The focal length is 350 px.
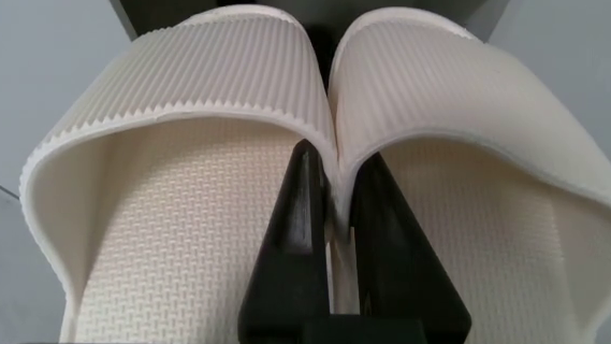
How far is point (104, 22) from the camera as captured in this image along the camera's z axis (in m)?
0.24

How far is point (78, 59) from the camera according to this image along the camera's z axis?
0.27 m

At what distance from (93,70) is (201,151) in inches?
8.43

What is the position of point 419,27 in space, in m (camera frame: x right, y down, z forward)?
(0.047, -0.060, 0.145)

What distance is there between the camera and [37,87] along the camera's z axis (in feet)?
0.99

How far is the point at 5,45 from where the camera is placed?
0.867ft

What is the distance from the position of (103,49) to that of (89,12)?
0.03 metres

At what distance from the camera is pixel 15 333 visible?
2.416ft

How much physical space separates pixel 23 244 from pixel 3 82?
2.343 feet

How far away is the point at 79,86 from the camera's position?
0.30 m

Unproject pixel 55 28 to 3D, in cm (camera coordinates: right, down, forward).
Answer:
(-18.0, -10.3, 25.0)

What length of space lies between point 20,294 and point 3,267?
0.09 meters

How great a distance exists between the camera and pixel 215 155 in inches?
5.18

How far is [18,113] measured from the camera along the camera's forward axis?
330 mm

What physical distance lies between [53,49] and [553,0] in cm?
35.0

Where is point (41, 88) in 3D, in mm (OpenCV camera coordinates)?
(-229, -72, 302)

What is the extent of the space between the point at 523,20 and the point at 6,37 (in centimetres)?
36.8

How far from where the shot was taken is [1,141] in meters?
0.37
